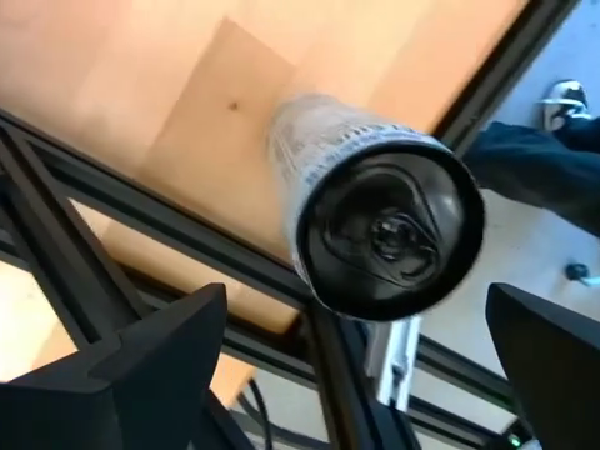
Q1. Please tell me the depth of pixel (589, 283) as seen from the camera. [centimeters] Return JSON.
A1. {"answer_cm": 129.1}

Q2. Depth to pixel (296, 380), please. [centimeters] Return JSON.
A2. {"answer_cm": 29.9}

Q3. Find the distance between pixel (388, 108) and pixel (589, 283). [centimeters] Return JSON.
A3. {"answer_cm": 140.2}

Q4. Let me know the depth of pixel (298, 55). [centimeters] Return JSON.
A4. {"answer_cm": 23.6}

